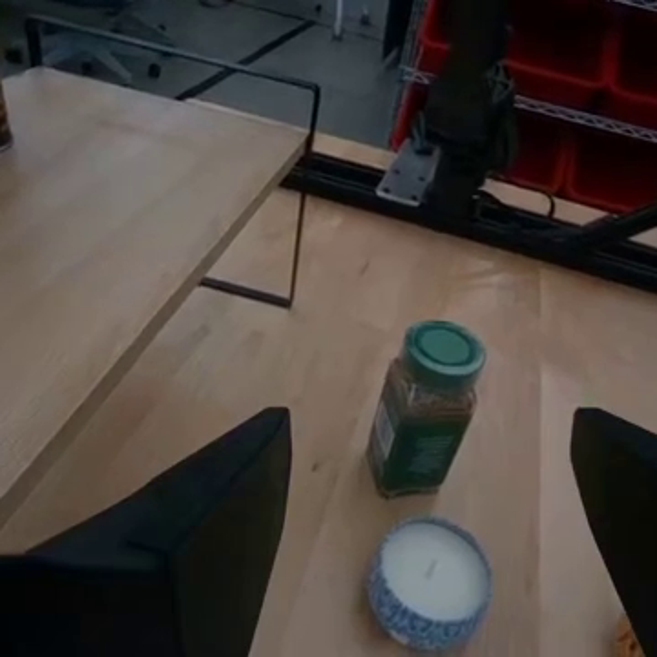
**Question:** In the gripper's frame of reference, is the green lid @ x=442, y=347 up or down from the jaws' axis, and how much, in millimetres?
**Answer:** You'd move 59 mm down.

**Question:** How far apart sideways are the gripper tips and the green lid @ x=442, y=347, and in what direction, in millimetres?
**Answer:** Probably 22 mm to the right.

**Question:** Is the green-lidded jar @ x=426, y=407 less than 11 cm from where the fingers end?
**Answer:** No.

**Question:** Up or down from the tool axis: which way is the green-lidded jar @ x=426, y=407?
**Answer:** It's down.

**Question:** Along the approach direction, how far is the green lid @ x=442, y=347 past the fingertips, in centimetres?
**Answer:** Approximately 19.7 cm.

